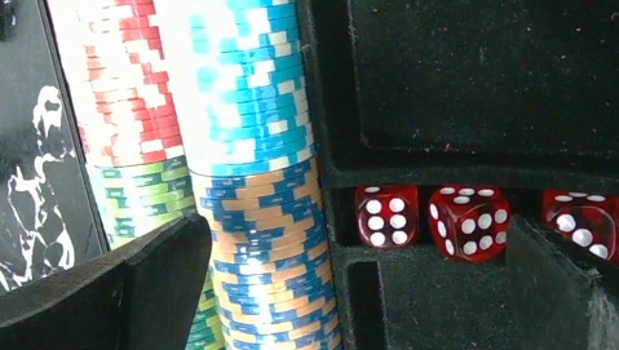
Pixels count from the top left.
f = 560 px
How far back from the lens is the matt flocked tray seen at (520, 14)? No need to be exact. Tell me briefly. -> Around 0.14 metres.
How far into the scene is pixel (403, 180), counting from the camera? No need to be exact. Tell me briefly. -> 0.16 metres.
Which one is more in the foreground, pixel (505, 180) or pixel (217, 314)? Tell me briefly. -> Going with pixel (505, 180).
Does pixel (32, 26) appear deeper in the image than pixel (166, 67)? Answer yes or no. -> Yes.
